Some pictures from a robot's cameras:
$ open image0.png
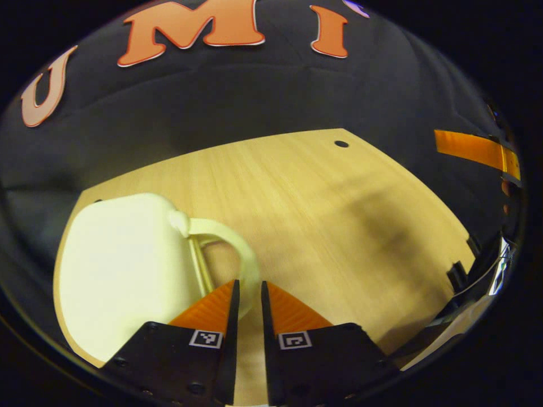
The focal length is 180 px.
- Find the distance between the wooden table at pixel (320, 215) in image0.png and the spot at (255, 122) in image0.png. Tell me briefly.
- Looks like 41.4 centimeters.
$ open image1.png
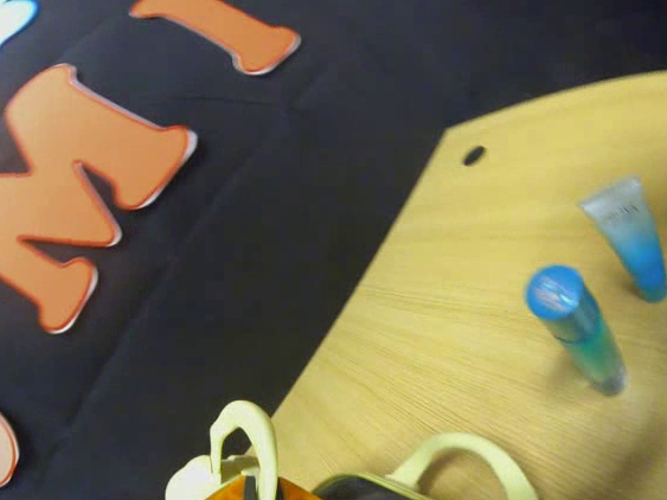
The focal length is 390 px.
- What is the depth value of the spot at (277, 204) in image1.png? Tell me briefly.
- I'd estimate 67.9 centimeters.
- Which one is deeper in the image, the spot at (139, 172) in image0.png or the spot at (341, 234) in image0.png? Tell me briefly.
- Farther: the spot at (139, 172) in image0.png
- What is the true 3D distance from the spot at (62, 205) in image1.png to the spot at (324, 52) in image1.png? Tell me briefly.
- Roughly 62.5 centimeters.
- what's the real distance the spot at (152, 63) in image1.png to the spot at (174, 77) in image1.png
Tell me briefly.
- Roughly 6.0 centimeters in a straight line.
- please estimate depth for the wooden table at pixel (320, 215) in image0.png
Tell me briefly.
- 37.5 centimeters.
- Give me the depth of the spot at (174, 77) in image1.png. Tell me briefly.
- Roughly 59.0 centimeters from the viewpoint.
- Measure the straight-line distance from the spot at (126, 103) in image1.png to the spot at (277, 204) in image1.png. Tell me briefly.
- Best guess: 34.2 centimeters.
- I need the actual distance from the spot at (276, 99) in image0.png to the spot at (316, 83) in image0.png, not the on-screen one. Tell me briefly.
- Somewhere around 14.7 centimeters.
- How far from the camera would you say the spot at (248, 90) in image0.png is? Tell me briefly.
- The depth is 44.2 centimeters.
